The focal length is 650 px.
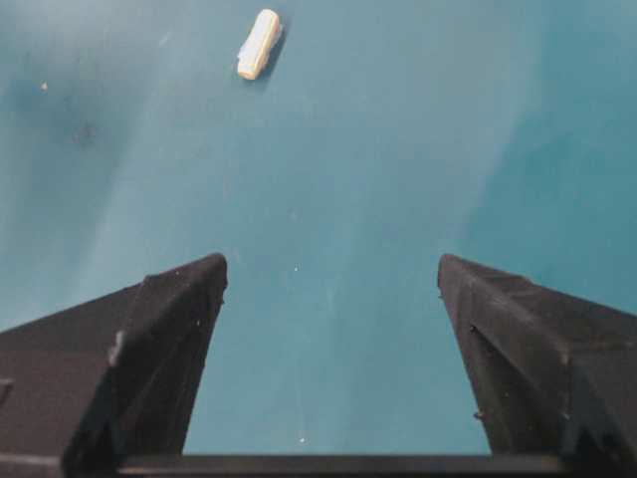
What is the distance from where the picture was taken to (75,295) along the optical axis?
237 millimetres

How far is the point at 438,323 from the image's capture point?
0.24 m

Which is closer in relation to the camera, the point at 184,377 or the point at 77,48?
the point at 184,377

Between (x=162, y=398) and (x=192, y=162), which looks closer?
(x=162, y=398)

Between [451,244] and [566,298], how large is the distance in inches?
5.32

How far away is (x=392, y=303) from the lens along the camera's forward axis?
0.801 ft

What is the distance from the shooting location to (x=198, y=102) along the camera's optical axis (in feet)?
0.81

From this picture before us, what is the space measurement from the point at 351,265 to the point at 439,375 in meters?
0.05

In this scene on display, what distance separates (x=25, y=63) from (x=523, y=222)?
200mm

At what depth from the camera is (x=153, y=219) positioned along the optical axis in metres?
0.24

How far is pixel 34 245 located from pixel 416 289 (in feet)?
0.47

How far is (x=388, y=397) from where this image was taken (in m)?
0.24

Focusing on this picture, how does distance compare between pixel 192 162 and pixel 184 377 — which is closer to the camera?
pixel 184 377

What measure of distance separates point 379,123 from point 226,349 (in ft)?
0.34

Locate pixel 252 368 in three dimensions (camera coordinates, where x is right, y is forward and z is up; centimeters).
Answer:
(-2.3, 23.8, -4.5)

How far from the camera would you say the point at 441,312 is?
24.5 centimetres

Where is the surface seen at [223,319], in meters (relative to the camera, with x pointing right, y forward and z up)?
(-0.034, 0.240, -0.027)

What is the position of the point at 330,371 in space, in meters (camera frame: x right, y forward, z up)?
(0.006, 0.240, -0.046)

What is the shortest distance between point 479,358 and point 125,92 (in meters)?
0.18

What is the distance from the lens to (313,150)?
248 millimetres

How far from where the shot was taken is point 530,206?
0.25 meters
